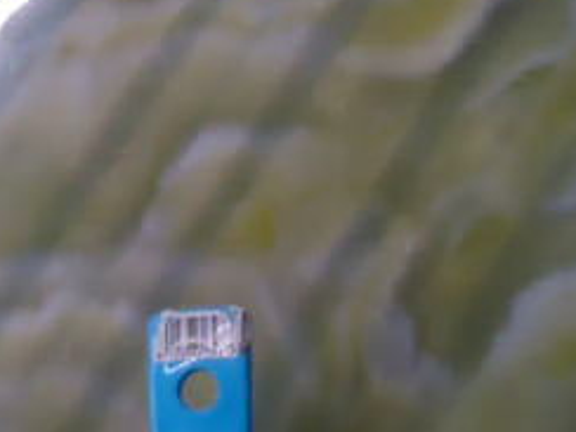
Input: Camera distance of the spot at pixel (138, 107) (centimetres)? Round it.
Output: 32 cm.
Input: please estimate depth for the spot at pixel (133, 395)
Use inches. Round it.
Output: 12 in.
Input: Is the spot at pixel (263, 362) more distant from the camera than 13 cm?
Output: Yes.
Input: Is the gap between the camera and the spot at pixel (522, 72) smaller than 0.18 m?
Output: No.
